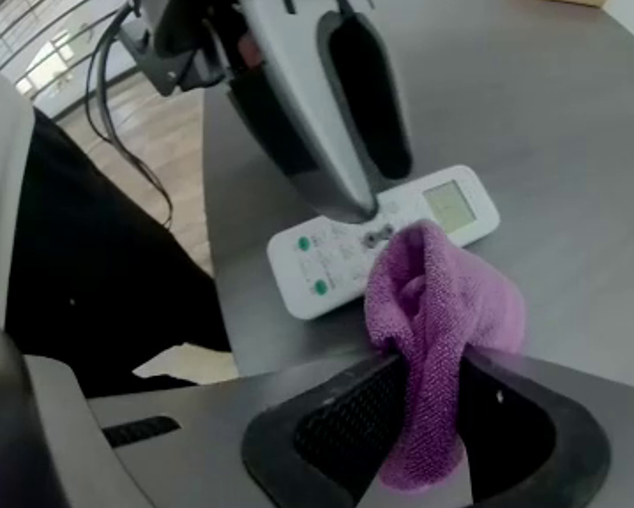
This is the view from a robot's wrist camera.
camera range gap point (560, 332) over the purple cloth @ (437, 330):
0.03 metres
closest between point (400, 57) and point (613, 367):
point (613, 367)
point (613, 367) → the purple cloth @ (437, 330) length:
0.15 metres
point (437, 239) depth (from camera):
0.10 metres
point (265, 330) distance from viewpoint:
0.16 metres
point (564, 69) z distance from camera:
0.17 metres
